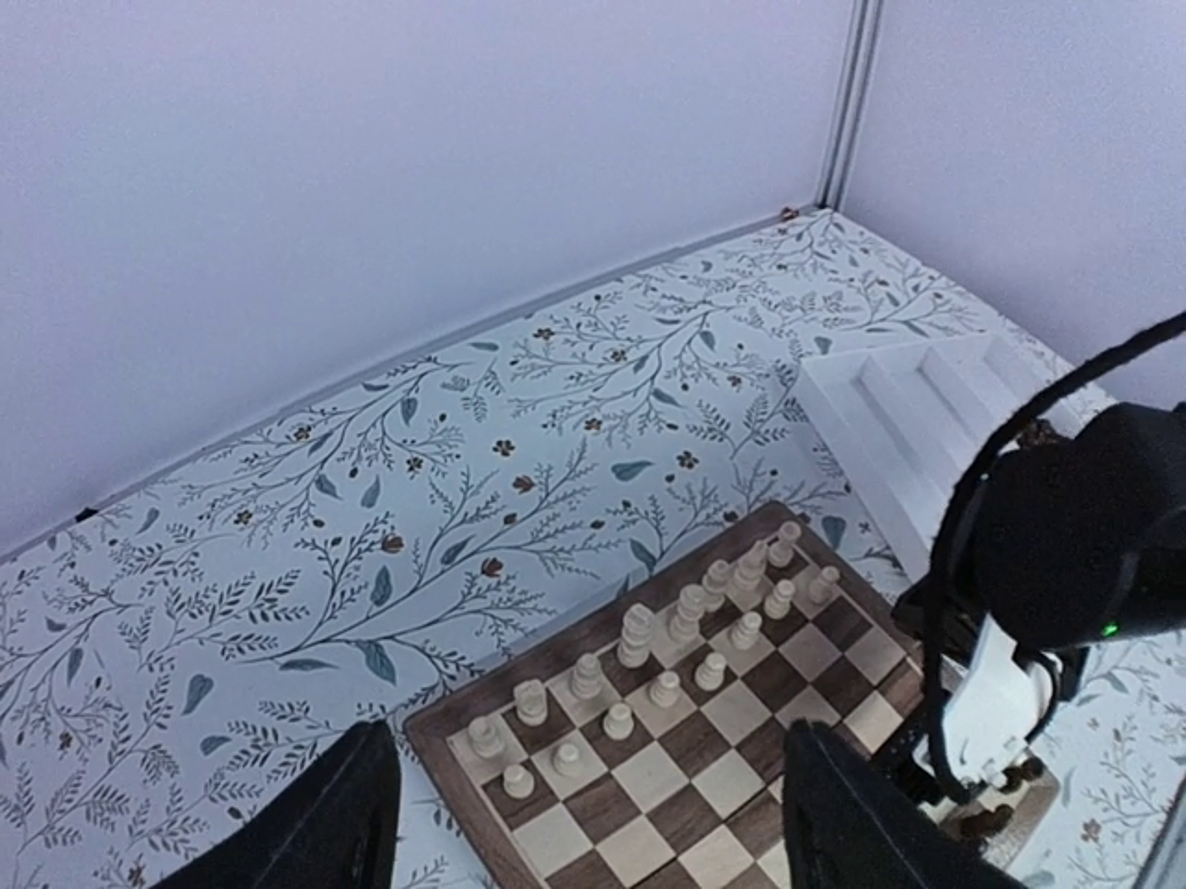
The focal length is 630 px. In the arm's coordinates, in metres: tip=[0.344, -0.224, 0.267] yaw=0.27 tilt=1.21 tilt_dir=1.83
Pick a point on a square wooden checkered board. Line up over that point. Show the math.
Square wooden checkered board: at (673, 804)
Where the gripper would land: (573, 869)
Error right in the picture ≈ 0.052 m
Error up in the picture ≈ 0.034 m
Picture right, in the arm's axes = (cos(yaw), sin(yaw)) = (cos(0.27), sin(0.27)) = (0.964, 0.267)
Picture up, in the arm's axes = (-sin(yaw), cos(yaw)) = (-0.267, 0.964)
Move = error right · picture right + error up · picture up = 0.052 · (0.964, 0.267) + 0.034 · (-0.267, 0.964) = (0.041, 0.047) m
New position = tip + move = (0.344, -0.224) + (0.041, 0.047) = (0.385, -0.177) m
Length of the move = √(0.041² + 0.047²) = 0.062 m
Already lined up (within 0.02 m)? 0.062 ≥ 0.02, so no
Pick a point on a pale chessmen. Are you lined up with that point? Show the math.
Pale chessmen: at (690, 606)
Where the gripper would land: (573, 869)
Error right in the picture ≈ 0.060 m
Error up in the picture ≈ 0.132 m
Picture right, in the arm's axes = (cos(yaw), sin(yaw)) = (cos(0.27), sin(0.27)) = (0.964, 0.267)
Picture up, in the arm's axes = (-sin(yaw), cos(yaw)) = (-0.267, 0.964)
Move = error right · picture right + error up · picture up = 0.060 · (0.964, 0.267) + 0.132 · (-0.267, 0.964) = (0.023, 0.143) m
New position = tip + move = (0.344, -0.224) + (0.023, 0.143) = (0.367, -0.081) m
Length of the move = √(0.023² + 0.143²) = 0.145 m
Lined up (within 0.02 m)? 0.145 ≥ 0.02, so no
